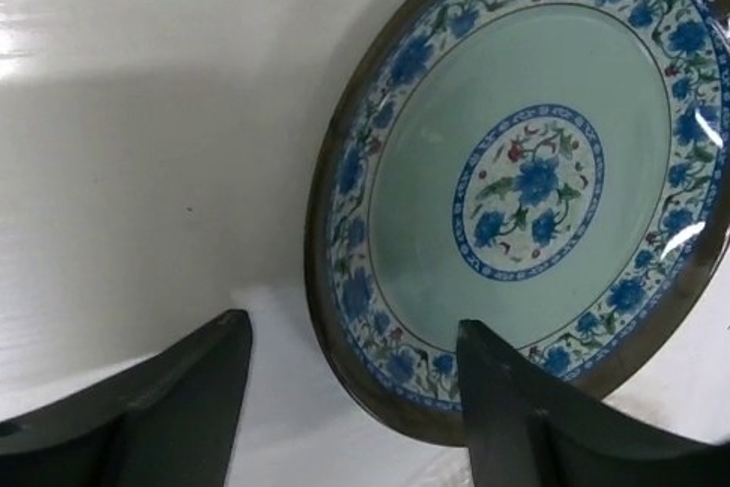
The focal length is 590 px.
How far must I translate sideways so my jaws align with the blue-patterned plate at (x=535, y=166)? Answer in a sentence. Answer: The lateral offset of the blue-patterned plate at (x=535, y=166) from the gripper fingertips is 5.2 centimeters right.
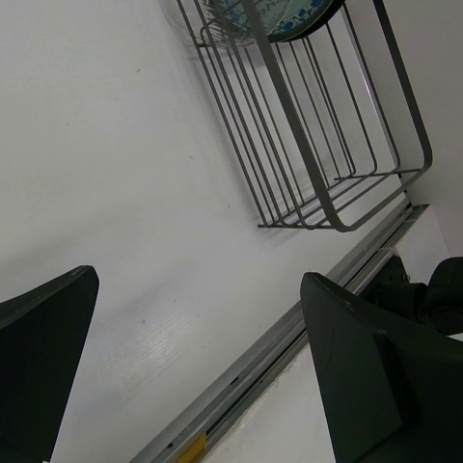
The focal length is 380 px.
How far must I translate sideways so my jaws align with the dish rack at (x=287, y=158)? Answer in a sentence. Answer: The lateral offset of the dish rack at (x=287, y=158) from the gripper fingertips is 9.5 centimeters right.
